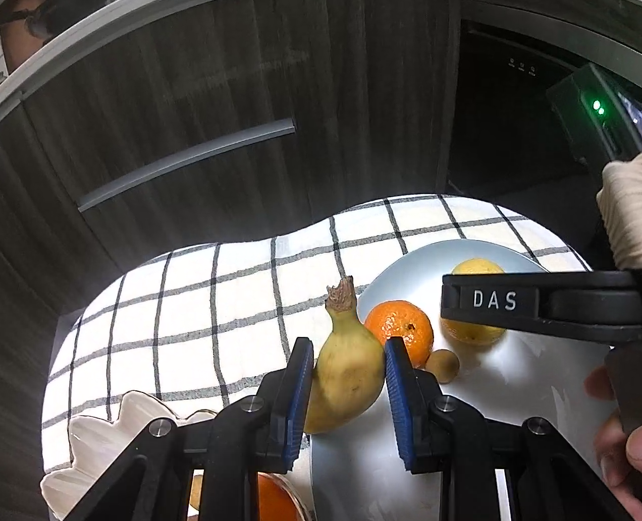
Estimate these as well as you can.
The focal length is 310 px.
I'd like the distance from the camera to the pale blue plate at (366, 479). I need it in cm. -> 15.2 centimetres from the camera.
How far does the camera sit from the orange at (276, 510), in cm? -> 10.7 centimetres from the camera.
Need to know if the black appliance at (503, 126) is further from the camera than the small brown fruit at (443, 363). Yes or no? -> Yes.
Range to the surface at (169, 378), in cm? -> Looks like 22.5 centimetres.
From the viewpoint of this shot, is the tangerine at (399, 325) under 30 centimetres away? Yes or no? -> Yes.
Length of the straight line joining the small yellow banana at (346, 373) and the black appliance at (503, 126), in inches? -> 25.4 inches or so.
